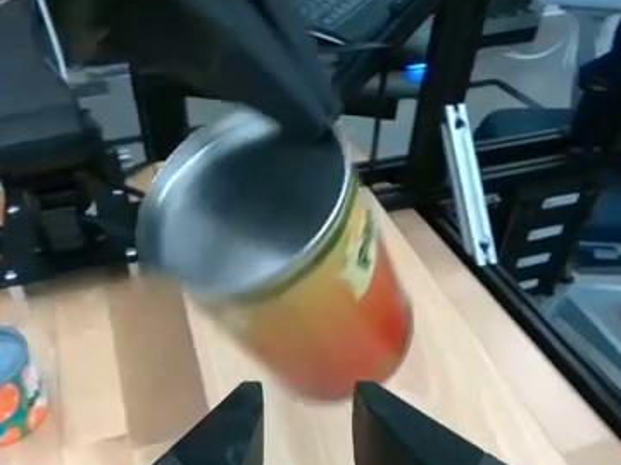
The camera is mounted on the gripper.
Input: how far sideways is the can at (257, 229) from the tool tip
Measure in millimeters.
Output: 9 millimeters to the left.
Input: What's the along-axis gap between the gripper tips and the can at (257, 229)? Measure in millimeters.
Output: About 59 millimeters.
